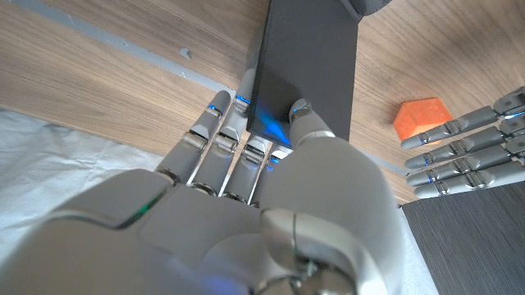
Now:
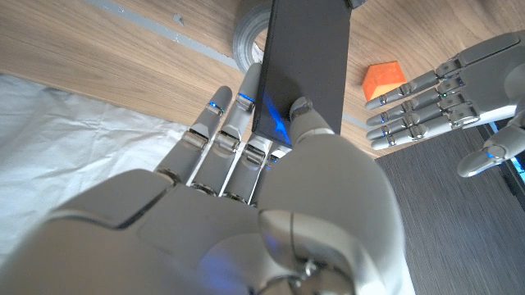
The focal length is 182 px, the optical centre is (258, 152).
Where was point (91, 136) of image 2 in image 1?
[83, 177]
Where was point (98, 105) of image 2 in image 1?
[98, 142]
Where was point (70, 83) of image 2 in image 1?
[71, 119]
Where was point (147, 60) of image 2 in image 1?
[151, 96]
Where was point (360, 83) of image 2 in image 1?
[391, 121]
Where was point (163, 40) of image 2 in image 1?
[169, 75]
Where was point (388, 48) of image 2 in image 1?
[426, 83]
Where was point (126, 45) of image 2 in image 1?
[129, 80]
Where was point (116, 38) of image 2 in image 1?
[118, 74]
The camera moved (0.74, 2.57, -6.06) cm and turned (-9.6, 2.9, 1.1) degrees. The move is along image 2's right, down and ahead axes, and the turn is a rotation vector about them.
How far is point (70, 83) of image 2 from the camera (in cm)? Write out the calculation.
In image 1: (71, 119)
Lens distortion: small, but non-square pixels can throw off triangulation
Estimated depth ≈ 40.6 cm
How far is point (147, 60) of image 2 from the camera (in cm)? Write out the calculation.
In image 1: (151, 96)
Lens distortion: small, but non-square pixels can throw off triangulation
Estimated depth ≈ 36.0 cm
